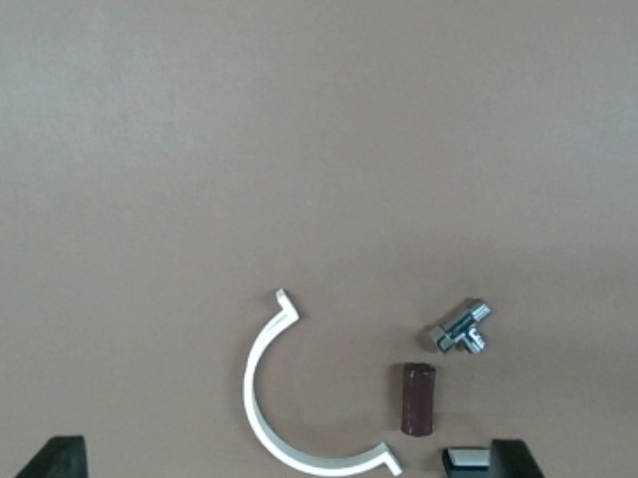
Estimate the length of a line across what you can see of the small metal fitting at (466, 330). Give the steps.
Real span: about 5.3 cm
Endpoints: (439, 351), (486, 317)
Apparent span = sqrt((486 - 439)^2 + (351 - 317)^2) = 58 px
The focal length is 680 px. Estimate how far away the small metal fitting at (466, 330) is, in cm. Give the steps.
Depth = focal length * real span / apparent span = 680 * 5.3 / 58 = 62.1 cm
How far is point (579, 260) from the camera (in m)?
0.64
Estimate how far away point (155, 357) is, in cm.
62.1
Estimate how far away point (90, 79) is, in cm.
59.8
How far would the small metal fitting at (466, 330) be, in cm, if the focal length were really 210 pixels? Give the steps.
Depth = focal length * real span / apparent span = 210 * 5.3 / 58 = 19.2 cm
